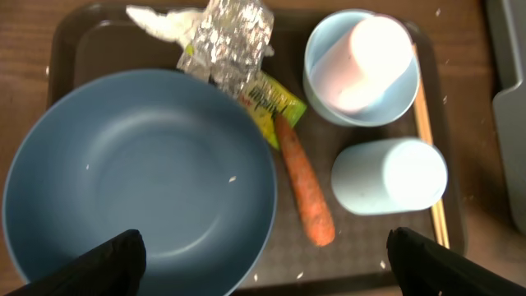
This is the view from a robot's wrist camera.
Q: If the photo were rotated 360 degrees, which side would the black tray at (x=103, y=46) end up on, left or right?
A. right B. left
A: B.
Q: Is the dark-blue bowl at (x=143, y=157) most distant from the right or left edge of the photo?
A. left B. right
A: B.
